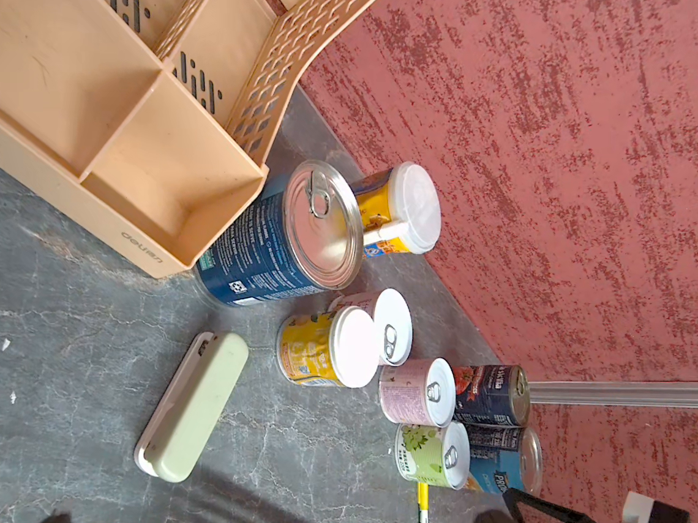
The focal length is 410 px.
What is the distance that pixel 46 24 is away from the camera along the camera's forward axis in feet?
0.684

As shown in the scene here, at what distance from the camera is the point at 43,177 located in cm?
21.3

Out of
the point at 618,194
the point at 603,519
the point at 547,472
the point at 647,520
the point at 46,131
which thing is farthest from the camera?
the point at 547,472

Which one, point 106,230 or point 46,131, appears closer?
point 46,131

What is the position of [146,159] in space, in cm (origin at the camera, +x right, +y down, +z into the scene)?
(-14.5, -6.8, 27.8)

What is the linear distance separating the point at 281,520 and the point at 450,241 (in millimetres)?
466

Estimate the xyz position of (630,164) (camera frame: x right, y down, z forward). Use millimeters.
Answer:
(299, -95, 527)

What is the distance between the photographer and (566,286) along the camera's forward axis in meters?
0.710

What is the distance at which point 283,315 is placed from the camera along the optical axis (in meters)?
0.397

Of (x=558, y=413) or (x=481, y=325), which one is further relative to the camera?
(x=558, y=413)

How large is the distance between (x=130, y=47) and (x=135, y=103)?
0.025 m

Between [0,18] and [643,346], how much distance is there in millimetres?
933

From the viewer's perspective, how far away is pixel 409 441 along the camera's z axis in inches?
20.21

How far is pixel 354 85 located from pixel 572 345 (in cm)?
61.3

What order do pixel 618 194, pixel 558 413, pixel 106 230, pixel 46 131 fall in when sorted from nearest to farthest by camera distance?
pixel 46 131 → pixel 106 230 → pixel 618 194 → pixel 558 413

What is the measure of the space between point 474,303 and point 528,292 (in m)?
0.090

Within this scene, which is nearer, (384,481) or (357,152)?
(384,481)

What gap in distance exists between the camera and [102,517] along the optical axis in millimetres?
228

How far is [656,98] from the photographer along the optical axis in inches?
18.38

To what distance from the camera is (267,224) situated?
0.872 feet

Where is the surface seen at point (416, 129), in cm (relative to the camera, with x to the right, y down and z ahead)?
(7.6, -14.7, 54.2)

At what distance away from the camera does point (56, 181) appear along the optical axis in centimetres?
21.5

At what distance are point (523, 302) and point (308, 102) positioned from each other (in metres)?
0.493
